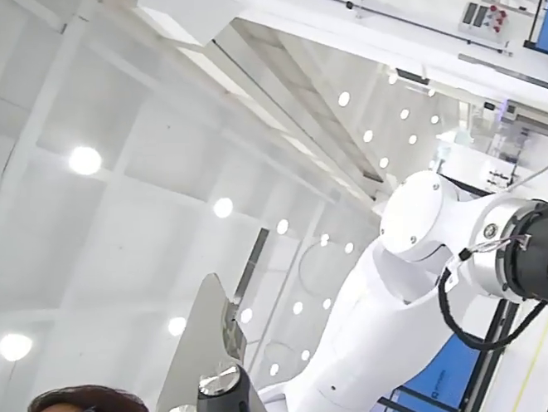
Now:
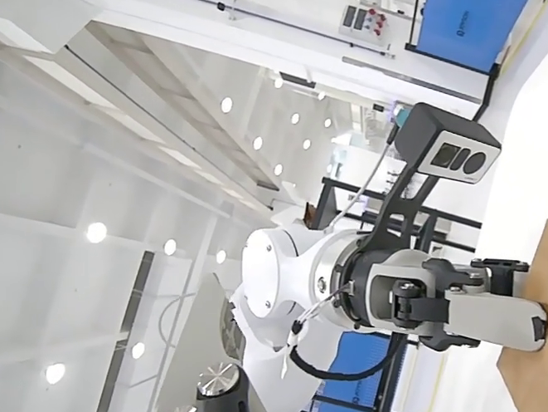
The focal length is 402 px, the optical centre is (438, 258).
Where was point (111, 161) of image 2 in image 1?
[243, 144]
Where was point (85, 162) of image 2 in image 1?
[222, 143]
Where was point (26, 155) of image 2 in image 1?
[175, 133]
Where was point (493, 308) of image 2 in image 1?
moved
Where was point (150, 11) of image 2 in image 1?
[287, 8]
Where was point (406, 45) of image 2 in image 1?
[525, 42]
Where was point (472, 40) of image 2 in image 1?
out of view
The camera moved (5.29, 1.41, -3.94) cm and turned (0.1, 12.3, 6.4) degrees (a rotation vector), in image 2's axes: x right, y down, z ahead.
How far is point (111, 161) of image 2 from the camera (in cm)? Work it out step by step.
Same point in image 1: (243, 144)
Lens distortion: too large to triangulate
Estimated depth ≈ 360.5 cm
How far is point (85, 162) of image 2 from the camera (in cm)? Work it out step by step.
Same point in image 1: (222, 143)
Lens distortion: too large to triangulate
Estimated depth ≈ 337.7 cm
